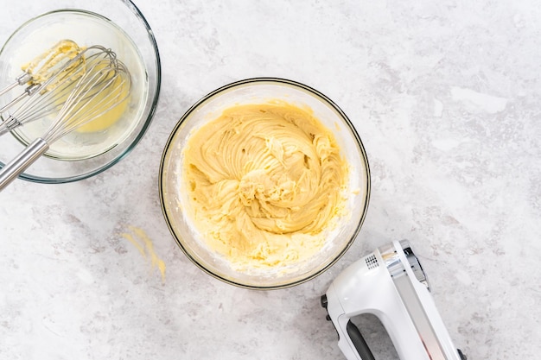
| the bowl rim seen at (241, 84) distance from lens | 86.2 centimetres |
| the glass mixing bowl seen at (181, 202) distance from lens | 89.4 centimetres |
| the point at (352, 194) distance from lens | 88.9 centimetres |
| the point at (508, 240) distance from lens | 93.8 centimetres |
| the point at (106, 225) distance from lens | 92.2 centimetres |
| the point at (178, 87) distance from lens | 91.1 centimetres |
